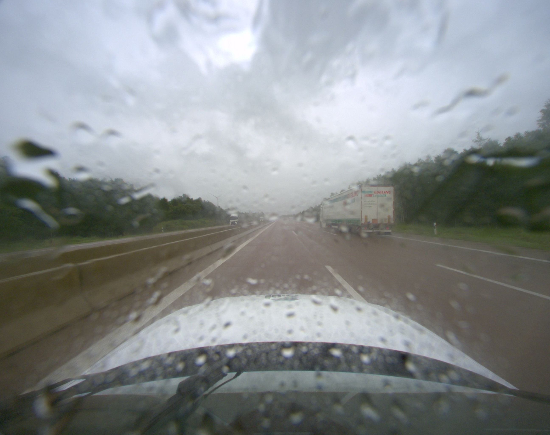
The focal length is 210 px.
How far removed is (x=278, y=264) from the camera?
681 centimetres

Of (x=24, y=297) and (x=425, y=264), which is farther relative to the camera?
(x=425, y=264)

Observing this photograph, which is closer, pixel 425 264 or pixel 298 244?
pixel 425 264

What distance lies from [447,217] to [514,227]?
8.78 metres

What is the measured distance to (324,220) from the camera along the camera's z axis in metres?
28.4

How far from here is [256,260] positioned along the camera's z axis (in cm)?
731

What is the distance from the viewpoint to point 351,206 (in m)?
17.6

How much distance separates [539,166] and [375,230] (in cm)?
2123

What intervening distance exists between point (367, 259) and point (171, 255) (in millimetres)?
6639

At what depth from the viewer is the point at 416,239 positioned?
45.8ft

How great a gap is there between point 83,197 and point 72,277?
61.0 metres

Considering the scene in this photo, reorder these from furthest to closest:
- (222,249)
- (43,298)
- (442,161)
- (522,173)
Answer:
(442,161)
(522,173)
(222,249)
(43,298)

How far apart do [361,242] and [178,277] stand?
531 inches

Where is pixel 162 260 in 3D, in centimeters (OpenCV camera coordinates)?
(-314, 118, 556)

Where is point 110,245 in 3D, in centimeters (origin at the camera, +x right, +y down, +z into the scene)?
(-555, 96, 677)

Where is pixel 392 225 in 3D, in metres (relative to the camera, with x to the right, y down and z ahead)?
(8.05, 0.66, 14.55)

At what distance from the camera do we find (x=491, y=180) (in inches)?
1022

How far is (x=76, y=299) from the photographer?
326cm

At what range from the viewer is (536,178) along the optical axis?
67.1 ft

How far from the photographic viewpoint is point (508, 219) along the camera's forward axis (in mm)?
25981

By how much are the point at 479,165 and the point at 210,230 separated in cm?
3492

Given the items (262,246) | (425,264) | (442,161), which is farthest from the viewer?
(442,161)

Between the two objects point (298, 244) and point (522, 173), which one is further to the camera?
point (522, 173)
